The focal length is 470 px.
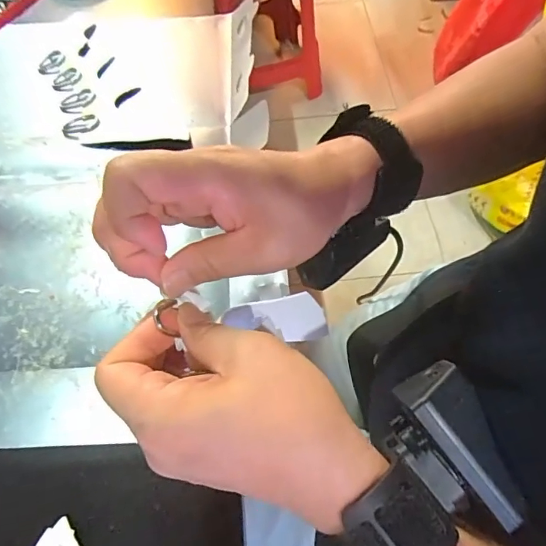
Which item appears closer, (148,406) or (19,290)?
(148,406)

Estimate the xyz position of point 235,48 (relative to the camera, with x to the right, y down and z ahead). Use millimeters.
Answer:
(-36, -219, 479)

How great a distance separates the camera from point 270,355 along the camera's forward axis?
0.581ft

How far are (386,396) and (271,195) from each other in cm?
23.4

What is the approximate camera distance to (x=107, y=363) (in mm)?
188

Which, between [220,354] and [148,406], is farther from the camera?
[220,354]

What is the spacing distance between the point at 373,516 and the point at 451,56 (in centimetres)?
159.2

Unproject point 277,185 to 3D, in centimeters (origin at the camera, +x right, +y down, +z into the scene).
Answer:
(0.2, -3.8, 20.6)

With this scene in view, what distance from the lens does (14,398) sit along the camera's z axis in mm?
295

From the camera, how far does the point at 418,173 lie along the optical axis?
9.95 inches

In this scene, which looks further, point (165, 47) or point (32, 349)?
point (165, 47)

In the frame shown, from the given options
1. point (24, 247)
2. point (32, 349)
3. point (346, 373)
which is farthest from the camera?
point (346, 373)

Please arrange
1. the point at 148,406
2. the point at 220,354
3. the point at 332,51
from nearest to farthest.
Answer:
the point at 148,406, the point at 220,354, the point at 332,51

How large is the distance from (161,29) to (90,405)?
0.387 meters

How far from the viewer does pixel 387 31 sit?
5.965 ft

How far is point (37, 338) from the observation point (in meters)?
0.321

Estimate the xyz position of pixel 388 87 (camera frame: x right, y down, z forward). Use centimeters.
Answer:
(42.8, -67.6, 175.7)

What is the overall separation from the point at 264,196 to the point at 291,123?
4.619 ft

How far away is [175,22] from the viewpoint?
0.499m

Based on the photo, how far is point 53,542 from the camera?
24.6cm

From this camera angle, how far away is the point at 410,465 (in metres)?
0.183

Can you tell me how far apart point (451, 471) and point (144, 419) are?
123 millimetres

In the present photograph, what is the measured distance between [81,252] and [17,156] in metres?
0.131
